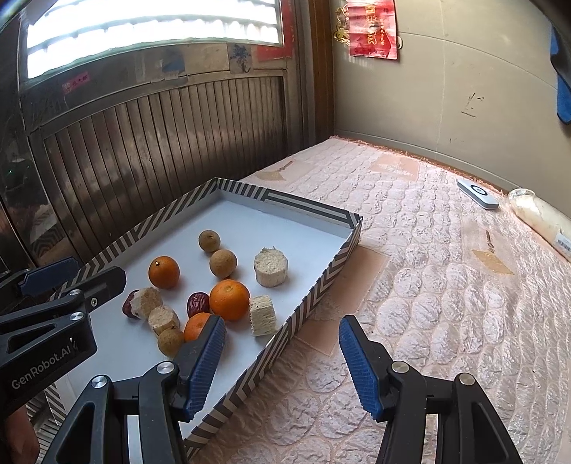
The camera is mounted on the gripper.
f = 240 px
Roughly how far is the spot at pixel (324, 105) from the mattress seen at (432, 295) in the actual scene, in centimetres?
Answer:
They're about 72.7cm apart.
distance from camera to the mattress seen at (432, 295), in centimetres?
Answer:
Looks like 19.8cm.
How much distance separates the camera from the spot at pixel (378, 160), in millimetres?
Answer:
495mm, roughly.
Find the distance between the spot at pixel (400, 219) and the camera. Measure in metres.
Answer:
Around 0.305m.
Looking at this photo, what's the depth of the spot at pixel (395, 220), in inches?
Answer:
Depth: 11.8in.
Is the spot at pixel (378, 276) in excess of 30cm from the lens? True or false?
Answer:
false
